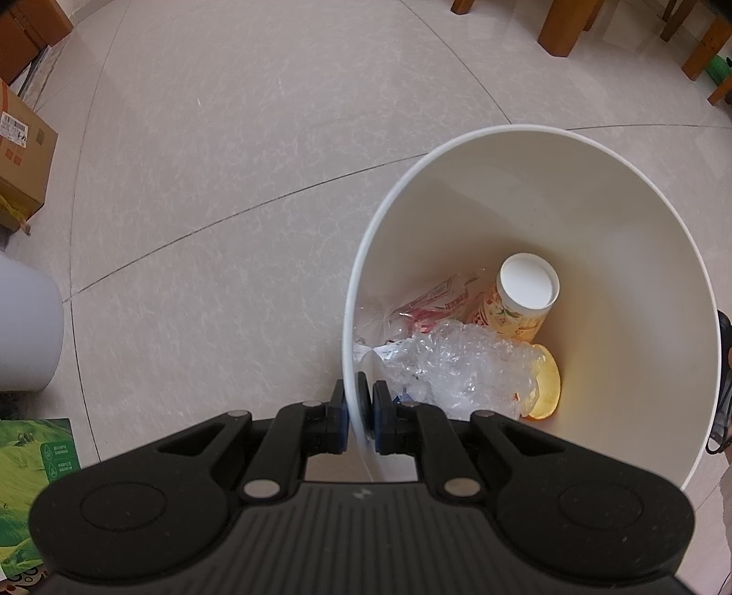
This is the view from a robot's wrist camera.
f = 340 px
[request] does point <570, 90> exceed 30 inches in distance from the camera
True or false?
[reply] False.
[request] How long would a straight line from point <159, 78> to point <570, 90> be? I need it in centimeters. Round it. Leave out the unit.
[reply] 80
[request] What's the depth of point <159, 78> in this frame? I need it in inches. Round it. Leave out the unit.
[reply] 20
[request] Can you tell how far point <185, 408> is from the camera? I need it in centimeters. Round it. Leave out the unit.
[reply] 35
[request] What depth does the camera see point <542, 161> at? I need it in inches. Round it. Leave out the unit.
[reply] 7
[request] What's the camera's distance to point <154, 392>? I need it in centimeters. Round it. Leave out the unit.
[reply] 36
